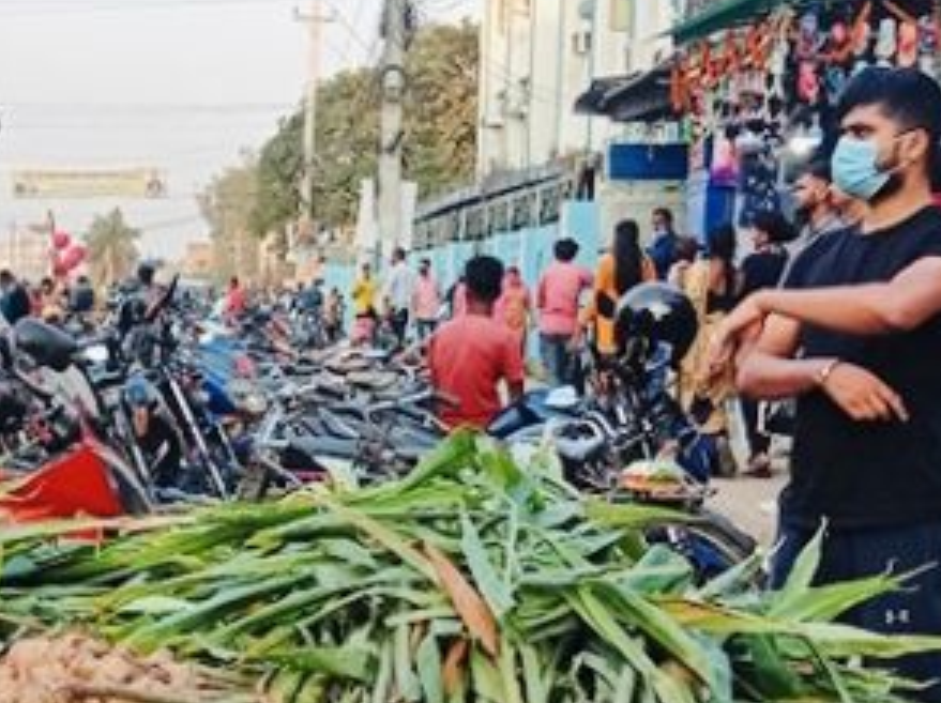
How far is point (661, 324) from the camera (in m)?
6.768
